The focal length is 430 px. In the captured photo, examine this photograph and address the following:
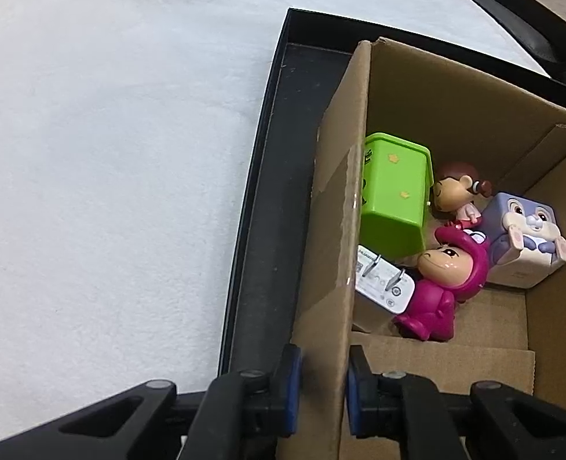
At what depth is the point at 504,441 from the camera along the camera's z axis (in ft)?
0.202

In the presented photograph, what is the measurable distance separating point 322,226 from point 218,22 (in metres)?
0.249

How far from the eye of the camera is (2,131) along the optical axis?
0.871 feet

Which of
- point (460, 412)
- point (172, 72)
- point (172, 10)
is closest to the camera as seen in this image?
point (460, 412)

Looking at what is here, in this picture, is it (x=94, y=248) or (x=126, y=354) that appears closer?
(x=126, y=354)

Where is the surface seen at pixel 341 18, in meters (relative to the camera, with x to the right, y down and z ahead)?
(0.042, -0.166, 0.308)

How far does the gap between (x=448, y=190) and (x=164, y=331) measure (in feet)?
0.586

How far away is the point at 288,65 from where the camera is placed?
321 millimetres

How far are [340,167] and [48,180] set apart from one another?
0.193m

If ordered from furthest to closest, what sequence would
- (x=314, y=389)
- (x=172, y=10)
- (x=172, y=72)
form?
(x=172, y=10) > (x=172, y=72) > (x=314, y=389)

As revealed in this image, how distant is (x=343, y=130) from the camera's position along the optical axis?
0.187 m

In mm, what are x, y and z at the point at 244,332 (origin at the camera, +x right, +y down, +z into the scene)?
(-21, 54, 225)

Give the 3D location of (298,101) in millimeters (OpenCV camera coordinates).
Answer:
(10, -94, 305)

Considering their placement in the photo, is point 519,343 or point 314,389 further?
point 519,343

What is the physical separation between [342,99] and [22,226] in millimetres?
202

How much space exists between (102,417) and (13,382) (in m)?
0.166

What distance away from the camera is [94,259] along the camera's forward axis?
0.232 metres

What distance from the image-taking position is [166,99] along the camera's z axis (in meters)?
0.294

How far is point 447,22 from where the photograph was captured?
0.391 meters

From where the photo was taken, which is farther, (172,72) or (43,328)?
(172,72)

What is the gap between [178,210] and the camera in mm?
254

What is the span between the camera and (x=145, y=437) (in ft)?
0.232

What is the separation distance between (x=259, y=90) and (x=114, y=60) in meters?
0.122
